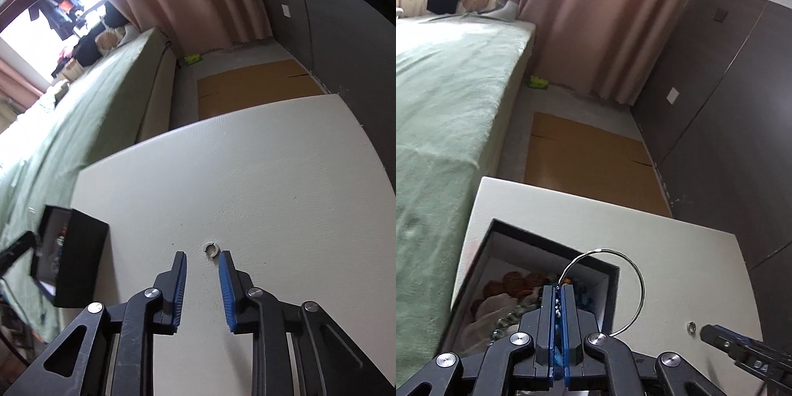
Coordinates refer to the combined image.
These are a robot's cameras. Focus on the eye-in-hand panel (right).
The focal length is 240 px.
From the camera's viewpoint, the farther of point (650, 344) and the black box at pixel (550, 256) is point (650, 344).
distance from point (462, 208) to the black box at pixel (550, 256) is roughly 12cm
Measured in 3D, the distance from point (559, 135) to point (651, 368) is 116cm.
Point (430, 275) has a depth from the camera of 16cm.
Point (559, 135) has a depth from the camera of 115cm.
